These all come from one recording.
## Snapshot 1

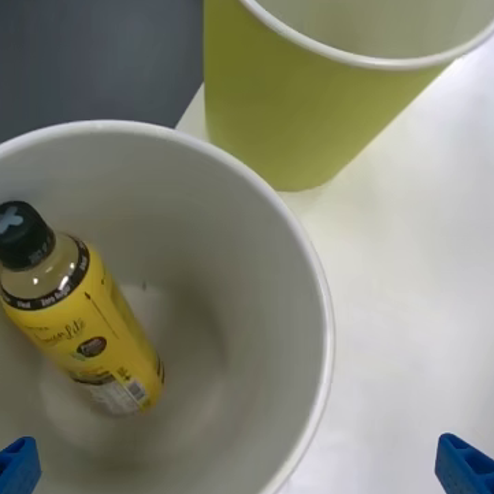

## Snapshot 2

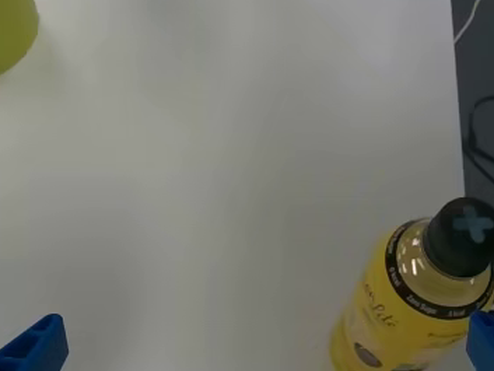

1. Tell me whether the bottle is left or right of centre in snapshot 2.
Right.
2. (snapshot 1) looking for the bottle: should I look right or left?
Left.
